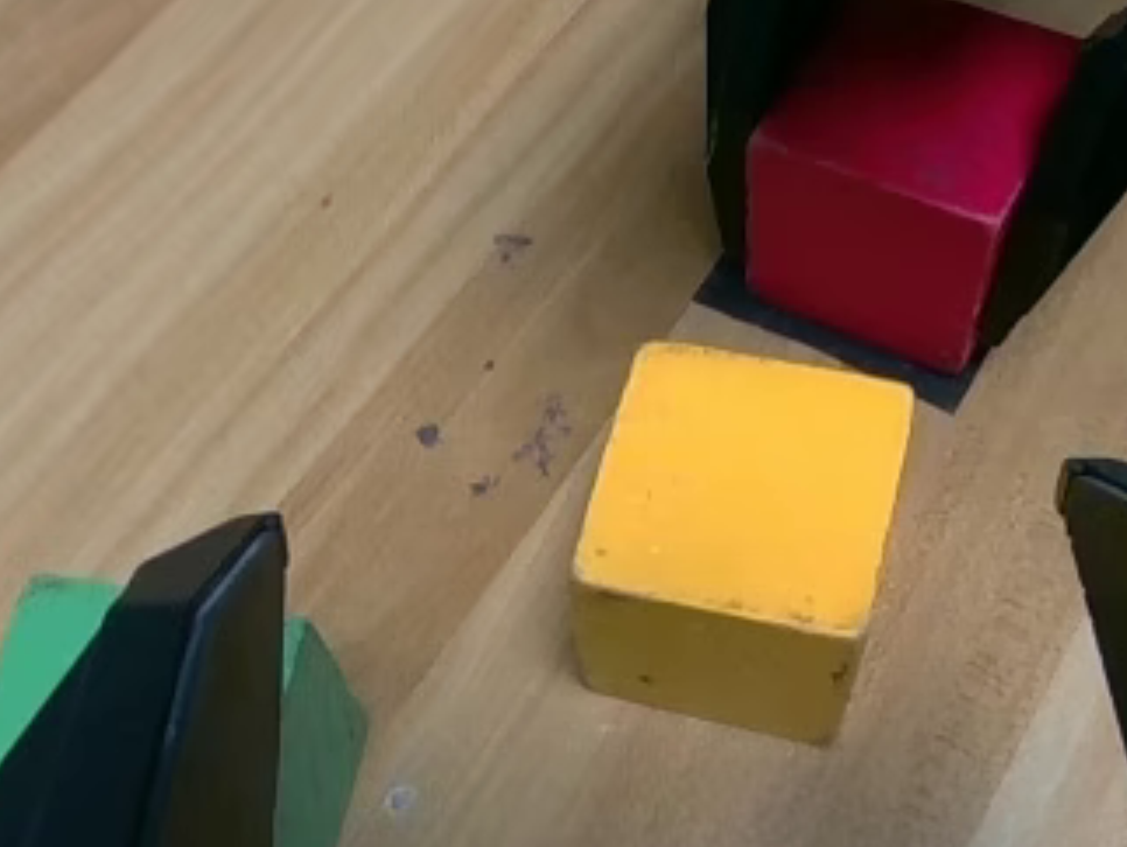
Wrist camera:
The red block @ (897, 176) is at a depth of 8.2 in.
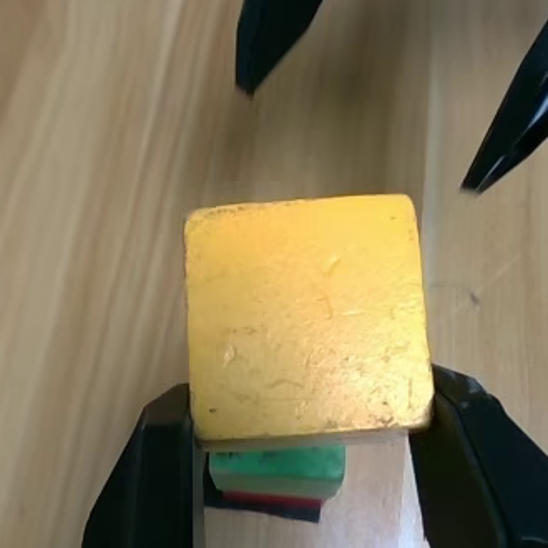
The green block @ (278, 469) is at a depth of 7.8 in.
